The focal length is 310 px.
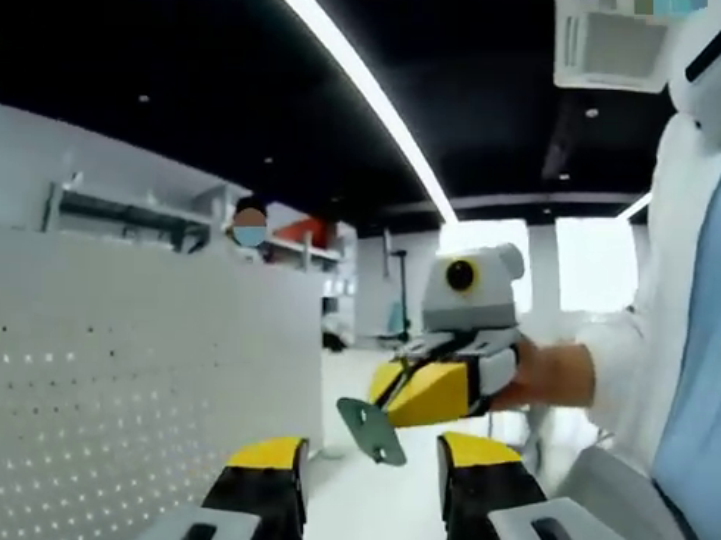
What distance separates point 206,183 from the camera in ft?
10.52

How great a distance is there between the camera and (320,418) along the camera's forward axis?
23.40 inches

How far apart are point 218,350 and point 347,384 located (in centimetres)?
86.6

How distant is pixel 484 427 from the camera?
65.9cm

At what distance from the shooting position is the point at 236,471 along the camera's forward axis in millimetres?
76

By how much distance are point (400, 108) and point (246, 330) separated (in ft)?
9.11

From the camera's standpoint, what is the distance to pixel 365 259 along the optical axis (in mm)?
5546

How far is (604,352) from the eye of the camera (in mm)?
234

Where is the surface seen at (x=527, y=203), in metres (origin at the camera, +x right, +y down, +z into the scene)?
(2.741, -1.134, 4.575)

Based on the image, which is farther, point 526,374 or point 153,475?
point 153,475

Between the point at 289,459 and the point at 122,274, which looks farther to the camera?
the point at 122,274

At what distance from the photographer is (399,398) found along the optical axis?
126mm

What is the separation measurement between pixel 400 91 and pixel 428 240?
3434mm

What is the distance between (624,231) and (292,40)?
5.84m

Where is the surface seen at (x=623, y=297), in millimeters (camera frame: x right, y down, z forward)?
(4515, 390, 3970)

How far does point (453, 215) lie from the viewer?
16.964ft

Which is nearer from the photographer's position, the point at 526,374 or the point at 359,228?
the point at 526,374

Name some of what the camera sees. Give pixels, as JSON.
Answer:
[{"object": "white coat", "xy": [654, 358]}, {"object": "white perforated mounting plate", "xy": [84, 418]}]
